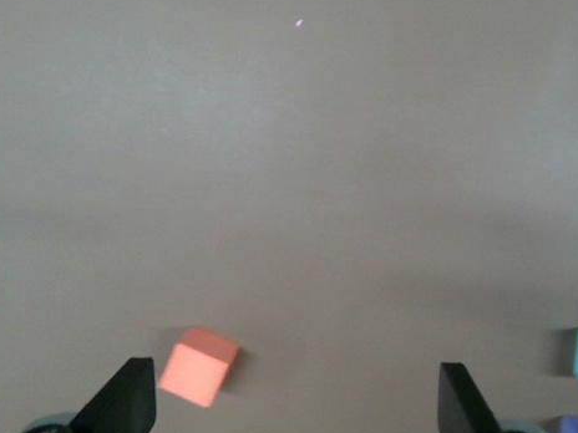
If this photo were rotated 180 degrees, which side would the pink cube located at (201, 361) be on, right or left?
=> right
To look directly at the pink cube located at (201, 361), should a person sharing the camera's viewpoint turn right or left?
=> left
